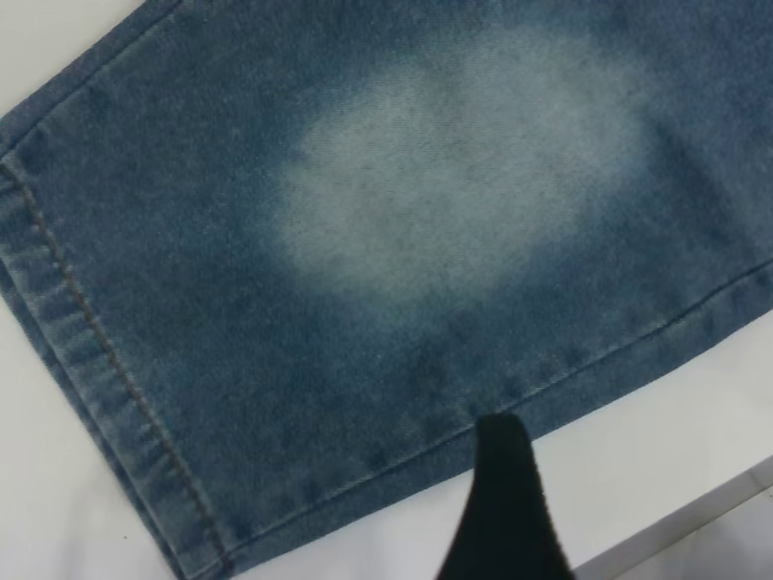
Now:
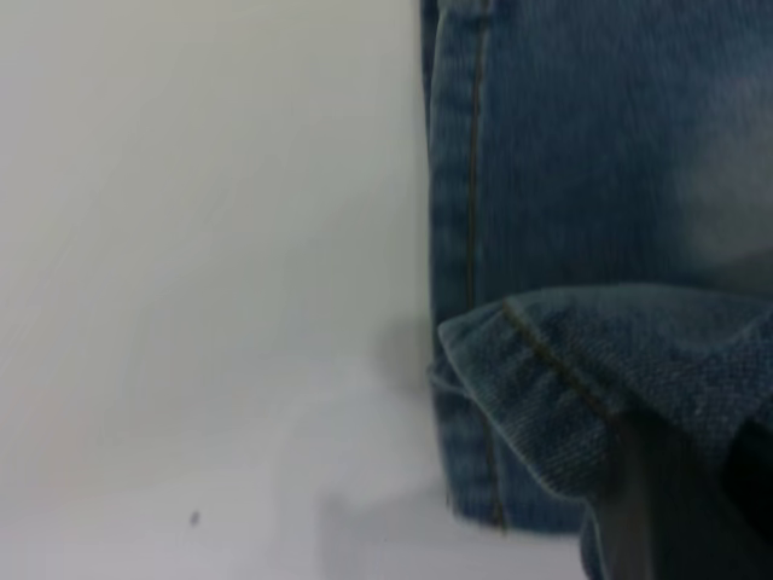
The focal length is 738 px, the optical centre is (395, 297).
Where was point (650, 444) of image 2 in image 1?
on the gripper
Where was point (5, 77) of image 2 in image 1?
out of view
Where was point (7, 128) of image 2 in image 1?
out of view
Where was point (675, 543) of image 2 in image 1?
on the gripper
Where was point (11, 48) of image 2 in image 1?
out of view
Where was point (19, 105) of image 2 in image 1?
out of view
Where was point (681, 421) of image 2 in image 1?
on the gripper
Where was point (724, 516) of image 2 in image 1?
on the gripper
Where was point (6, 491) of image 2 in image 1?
out of view
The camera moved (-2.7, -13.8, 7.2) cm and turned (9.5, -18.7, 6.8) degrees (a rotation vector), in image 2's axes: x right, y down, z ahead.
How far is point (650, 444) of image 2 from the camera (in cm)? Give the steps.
In image 1: it moves with the camera, so can't triangulate
Depth by eye ≈ 11.3 cm
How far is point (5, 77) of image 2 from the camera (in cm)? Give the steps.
In image 1: out of view, so can't triangulate
Depth by eye ≈ 28.9 cm
